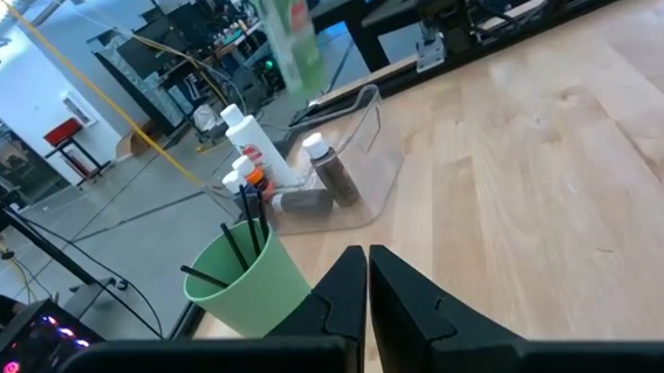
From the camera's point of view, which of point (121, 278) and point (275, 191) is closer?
point (275, 191)

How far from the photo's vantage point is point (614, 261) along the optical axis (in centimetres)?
27.1

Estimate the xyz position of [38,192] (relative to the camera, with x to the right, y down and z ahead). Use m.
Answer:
(-4.159, 0.083, 5.263)

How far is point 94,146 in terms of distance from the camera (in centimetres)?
551.0

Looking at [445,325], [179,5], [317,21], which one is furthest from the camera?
[179,5]

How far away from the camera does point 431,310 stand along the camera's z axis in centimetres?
6.7

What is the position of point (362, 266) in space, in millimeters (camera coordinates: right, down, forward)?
(7, 19, 89)

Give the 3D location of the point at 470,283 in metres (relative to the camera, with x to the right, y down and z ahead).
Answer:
(0.116, 0.082, 0.317)

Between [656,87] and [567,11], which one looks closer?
[656,87]

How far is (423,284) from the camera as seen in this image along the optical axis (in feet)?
0.259

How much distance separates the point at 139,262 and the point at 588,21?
124.12 inches

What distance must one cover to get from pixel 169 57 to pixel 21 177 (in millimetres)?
2891

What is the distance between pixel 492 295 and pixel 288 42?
0.305m

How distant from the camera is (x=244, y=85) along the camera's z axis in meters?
4.642

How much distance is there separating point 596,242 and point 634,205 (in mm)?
46

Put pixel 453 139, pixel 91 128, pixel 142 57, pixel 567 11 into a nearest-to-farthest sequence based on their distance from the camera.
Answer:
1. pixel 453 139
2. pixel 567 11
3. pixel 142 57
4. pixel 91 128

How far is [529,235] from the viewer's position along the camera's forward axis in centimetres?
32.4

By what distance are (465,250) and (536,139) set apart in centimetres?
16.5

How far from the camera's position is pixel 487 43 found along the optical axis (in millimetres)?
638

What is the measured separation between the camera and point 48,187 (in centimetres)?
533.5

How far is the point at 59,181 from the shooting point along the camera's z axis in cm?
539.8

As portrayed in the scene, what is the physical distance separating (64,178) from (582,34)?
6.490 meters

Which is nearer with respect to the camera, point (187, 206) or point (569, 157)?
point (569, 157)
